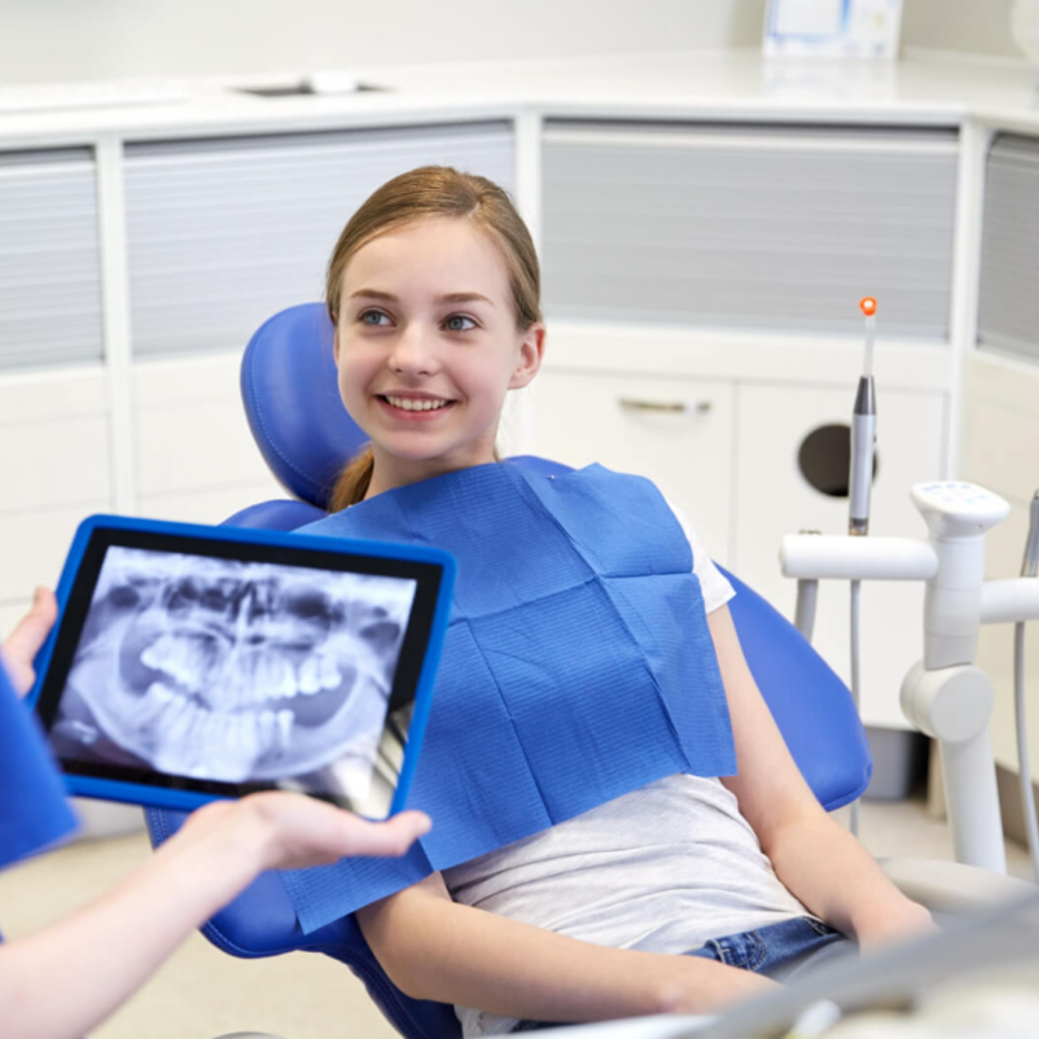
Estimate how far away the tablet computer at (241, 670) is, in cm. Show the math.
Edge pixels: (34, 662), (438, 662)
True size ≈ 23.3 cm
Size in the image = 438 − 34 = 404 px
Focal length ≈ 1680 px
Distance = focal length × true size ÷ size in the image = 1680 × 23.3 ÷ 404 = 96.9 cm
